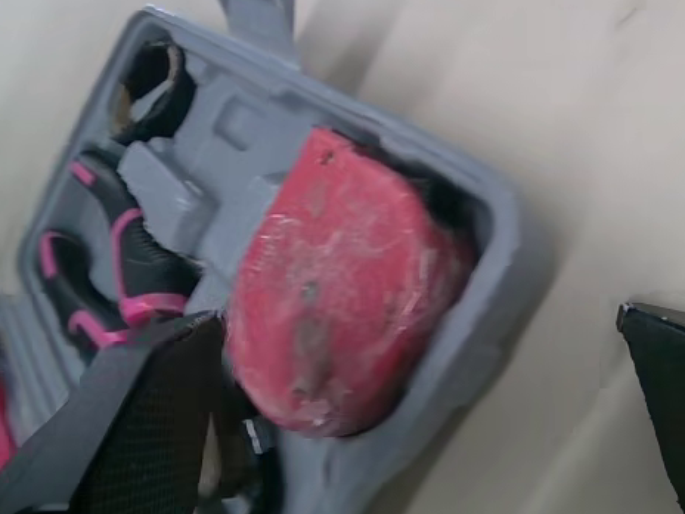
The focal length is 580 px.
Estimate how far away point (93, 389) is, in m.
0.066
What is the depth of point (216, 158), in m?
0.179
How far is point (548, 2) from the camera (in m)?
0.121
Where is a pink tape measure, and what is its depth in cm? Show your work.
Location: (334, 287)
Edges: (272, 420), (413, 164)
Size in pixels = √((413 − 272)² + (420 − 164)²) = 292 px
Physical size ≈ 5.8 cm
Depth = focal length × physical size ÷ size in pixels = 580 × 5.8 ÷ 292 = 11.5 cm
